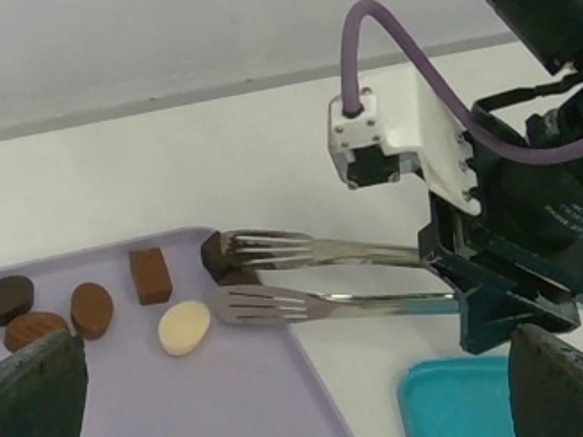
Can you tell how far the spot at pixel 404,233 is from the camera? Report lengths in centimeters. 57.2
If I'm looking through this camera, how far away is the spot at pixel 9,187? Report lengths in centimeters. 52.7
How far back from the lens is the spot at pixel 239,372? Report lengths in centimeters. 45.7
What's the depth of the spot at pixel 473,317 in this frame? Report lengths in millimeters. 415
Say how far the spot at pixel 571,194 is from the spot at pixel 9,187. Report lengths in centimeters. 36.7
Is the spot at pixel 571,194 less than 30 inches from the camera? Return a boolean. true
